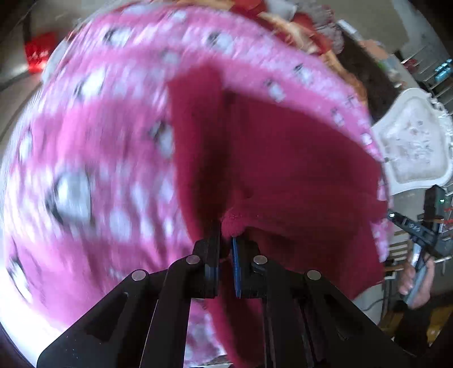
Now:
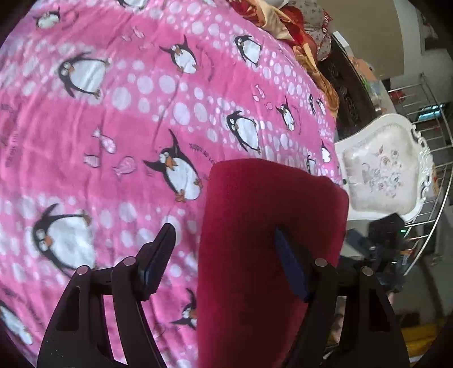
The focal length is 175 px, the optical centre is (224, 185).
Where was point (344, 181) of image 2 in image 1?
[386, 159]
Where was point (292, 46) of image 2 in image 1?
[320, 55]
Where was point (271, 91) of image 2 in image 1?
[325, 101]
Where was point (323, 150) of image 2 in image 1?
[364, 135]
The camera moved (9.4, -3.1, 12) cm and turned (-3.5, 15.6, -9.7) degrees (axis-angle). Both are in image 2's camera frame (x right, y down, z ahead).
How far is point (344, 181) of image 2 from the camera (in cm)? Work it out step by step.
Same point in image 1: (386, 159)
Lens distortion: too large to triangulate
Estimated depth ≈ 66.0 cm
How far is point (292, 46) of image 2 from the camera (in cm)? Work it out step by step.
Same point in image 1: (320, 55)
Lens distortion: too large to triangulate
Estimated depth ≈ 34.6 cm
